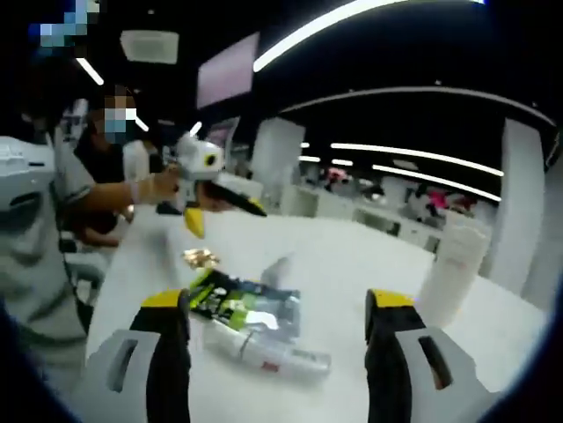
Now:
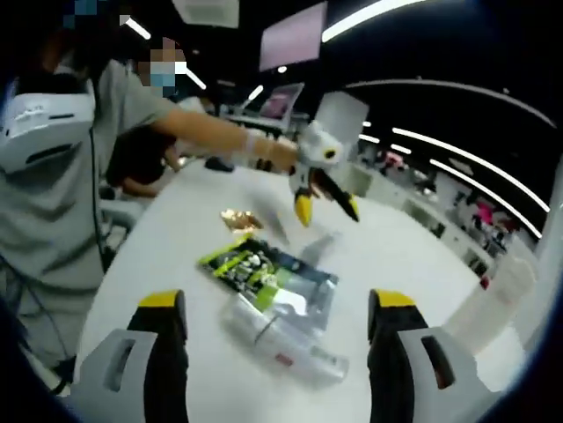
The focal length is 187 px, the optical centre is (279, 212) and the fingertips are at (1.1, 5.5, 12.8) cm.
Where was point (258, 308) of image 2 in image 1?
[233, 328]
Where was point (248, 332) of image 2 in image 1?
[230, 349]
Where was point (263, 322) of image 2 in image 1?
[242, 339]
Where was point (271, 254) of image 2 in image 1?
[234, 283]
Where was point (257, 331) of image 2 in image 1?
[238, 347]
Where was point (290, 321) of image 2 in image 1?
[266, 334]
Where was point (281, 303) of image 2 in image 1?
[253, 323]
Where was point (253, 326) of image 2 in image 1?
[234, 343]
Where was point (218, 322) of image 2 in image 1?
[202, 347]
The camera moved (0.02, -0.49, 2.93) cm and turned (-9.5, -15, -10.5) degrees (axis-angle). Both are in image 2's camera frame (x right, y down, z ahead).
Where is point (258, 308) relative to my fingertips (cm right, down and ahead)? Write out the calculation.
In image 1: (233, 328)
Lens distortion: too large to triangulate
Depth by eye: about 17.0 cm
Right of the camera: about -2.2 cm
Down from the camera: about 9.7 cm
Offset = (right, down, depth) - fingertips = (-2.2, 9.7, 17.0) - (1.1, 5.5, 12.8) = (-3.3, 4.2, 4.2) cm
Between the fingers? no
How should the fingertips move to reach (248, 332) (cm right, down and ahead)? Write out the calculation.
In image 1: (230, 349)
Lens distortion: too large to triangulate
Depth by eye: about 13.8 cm
Right of the camera: about -2.7 cm
Down from the camera: about 10.6 cm
Offset = (right, down, depth) - fingertips = (-2.7, 10.6, 13.8) - (1.1, 5.5, 12.8) = (-3.8, 5.1, 1.0) cm
Between the fingers? no
